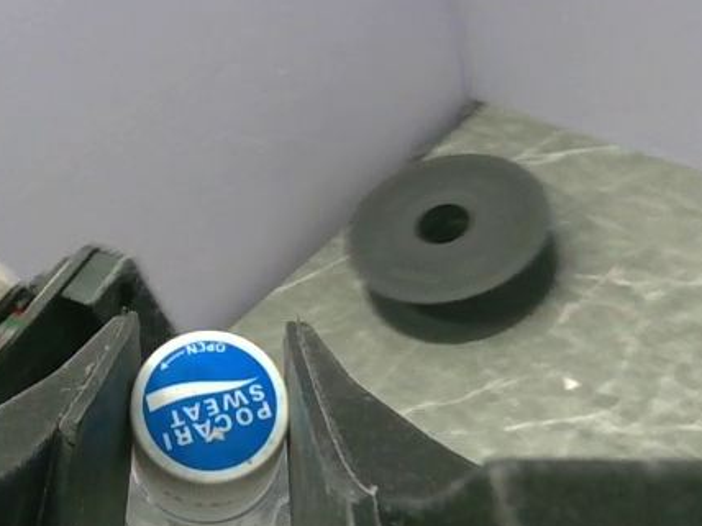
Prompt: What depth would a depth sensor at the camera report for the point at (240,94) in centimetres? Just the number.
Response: 72.3

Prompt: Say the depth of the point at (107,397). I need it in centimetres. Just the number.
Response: 9.5

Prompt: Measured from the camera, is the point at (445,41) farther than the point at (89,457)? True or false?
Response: True.

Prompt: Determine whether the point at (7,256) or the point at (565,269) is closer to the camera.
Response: point at (7,256)

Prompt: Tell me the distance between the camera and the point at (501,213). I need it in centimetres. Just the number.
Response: 70.7

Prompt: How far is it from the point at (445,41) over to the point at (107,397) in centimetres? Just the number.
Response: 85.6

